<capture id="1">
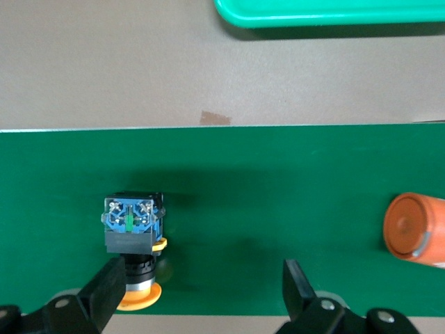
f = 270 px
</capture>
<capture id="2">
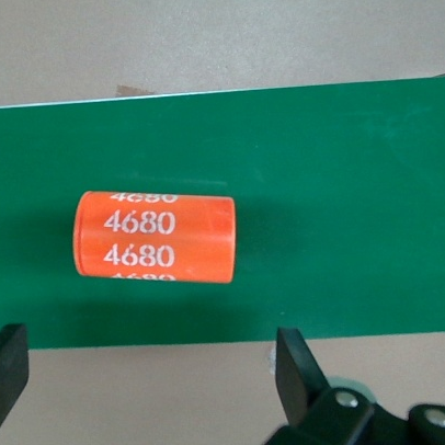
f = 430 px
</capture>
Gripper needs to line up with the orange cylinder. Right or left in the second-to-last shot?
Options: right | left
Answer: right
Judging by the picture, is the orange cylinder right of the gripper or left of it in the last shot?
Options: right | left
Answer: left
